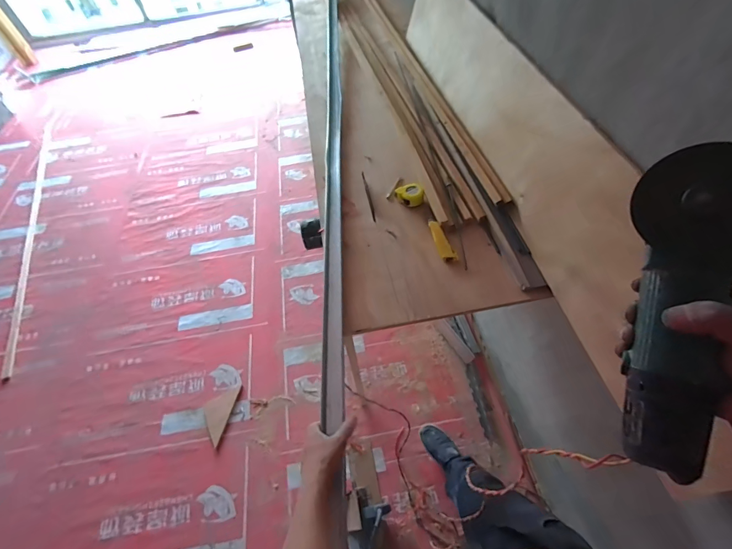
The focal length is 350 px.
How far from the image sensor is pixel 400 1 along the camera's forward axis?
2091 mm

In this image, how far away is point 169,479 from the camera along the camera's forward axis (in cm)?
151.3

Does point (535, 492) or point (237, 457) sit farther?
point (237, 457)

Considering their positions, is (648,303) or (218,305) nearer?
(648,303)

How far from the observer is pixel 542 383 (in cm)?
118.8

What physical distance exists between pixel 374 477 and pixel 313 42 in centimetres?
212.1

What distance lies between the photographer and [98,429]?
1653 mm

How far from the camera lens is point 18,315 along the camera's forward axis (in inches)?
81.95

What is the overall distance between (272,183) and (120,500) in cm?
198.6

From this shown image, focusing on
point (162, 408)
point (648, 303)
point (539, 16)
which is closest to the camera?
point (648, 303)

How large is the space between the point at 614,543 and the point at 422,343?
3.301 feet

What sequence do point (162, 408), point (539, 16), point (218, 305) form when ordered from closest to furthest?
point (539, 16) < point (162, 408) < point (218, 305)

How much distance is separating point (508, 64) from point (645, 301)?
3.058ft

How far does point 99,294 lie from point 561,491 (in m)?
2.488

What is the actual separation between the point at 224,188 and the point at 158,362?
1325 millimetres

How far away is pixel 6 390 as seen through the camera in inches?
71.38

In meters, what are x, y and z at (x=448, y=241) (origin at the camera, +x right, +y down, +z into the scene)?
(0.225, -0.089, 0.960)

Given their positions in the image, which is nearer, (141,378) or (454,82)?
(454,82)

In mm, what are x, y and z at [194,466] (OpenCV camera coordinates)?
(-745, 836, 1532)

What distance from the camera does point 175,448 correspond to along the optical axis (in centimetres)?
157.2

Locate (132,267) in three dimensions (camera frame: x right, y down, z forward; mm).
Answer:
(-1471, -44, 2223)

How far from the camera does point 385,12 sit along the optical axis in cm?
200.5

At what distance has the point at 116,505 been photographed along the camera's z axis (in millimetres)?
1465
